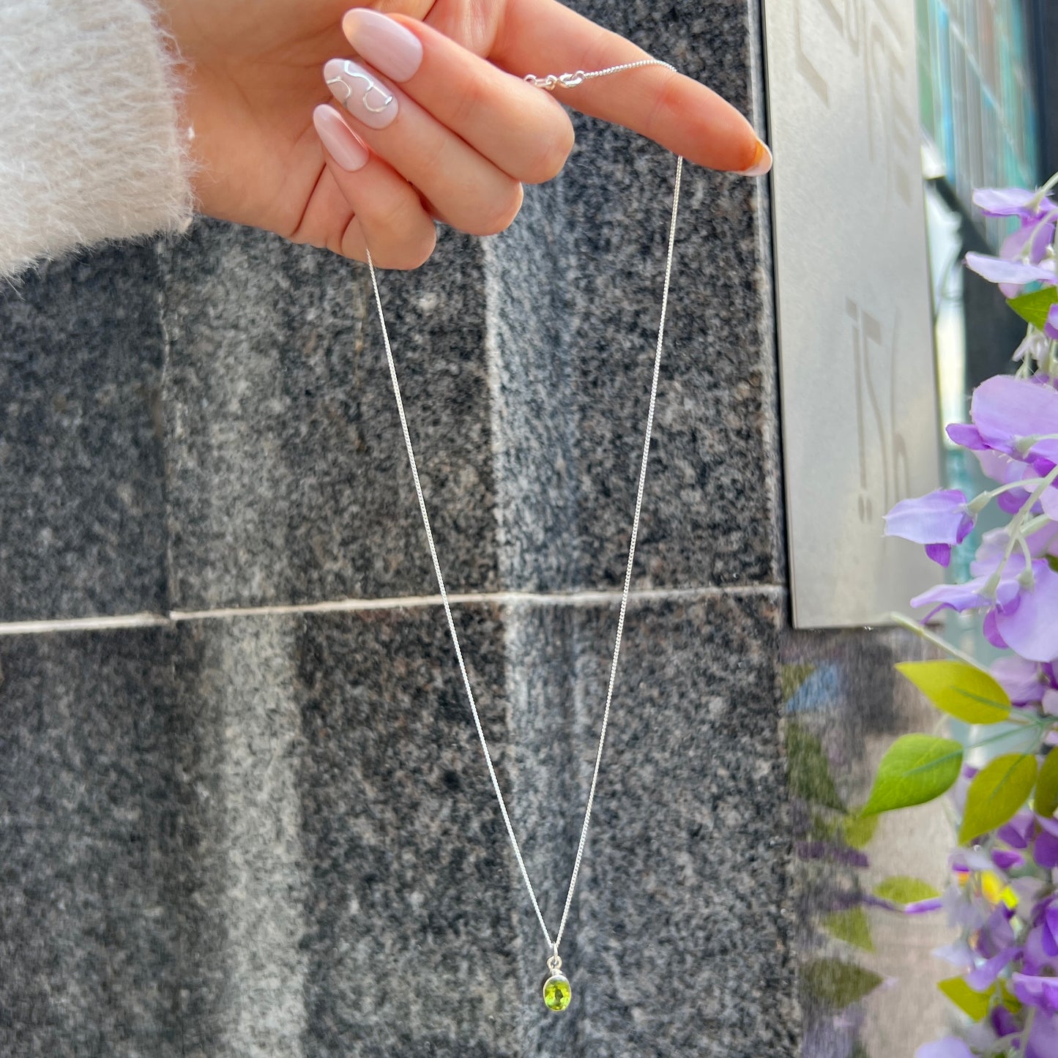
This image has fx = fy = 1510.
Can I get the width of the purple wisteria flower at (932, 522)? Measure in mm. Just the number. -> 27
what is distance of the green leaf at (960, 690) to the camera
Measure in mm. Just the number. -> 488
